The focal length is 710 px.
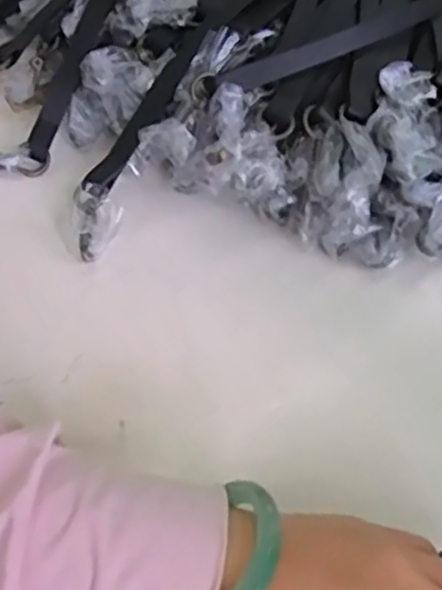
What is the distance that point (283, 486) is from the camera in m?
0.382

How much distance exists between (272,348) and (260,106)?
0.145m

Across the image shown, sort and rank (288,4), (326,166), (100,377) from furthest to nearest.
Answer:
(288,4) > (326,166) > (100,377)

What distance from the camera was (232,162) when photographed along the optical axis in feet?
1.376

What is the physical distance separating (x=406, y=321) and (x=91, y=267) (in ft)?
0.621

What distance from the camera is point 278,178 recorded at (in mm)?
435

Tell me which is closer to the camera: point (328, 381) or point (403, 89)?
point (328, 381)

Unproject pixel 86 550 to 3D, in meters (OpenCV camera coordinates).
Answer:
(-0.053, 0.096, 0.294)

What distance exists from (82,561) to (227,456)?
0.352 feet

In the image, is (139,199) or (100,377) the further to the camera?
(139,199)

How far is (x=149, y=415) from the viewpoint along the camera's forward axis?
0.382 metres

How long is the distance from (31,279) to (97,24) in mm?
186

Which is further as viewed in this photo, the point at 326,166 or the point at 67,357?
the point at 326,166

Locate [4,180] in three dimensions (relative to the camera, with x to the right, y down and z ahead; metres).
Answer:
(-0.140, -0.073, 0.445)

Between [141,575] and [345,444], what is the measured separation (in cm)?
14.4

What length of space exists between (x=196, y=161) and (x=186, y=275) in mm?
71

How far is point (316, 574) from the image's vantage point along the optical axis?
11.65 inches

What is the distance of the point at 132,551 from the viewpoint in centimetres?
29.6

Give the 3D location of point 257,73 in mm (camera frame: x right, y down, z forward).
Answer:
(23, -138, 433)

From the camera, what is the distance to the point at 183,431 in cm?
38.2

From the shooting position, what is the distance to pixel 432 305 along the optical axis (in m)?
0.457

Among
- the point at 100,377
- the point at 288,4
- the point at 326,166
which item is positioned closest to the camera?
the point at 100,377

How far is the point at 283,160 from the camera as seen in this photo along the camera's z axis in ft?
1.446
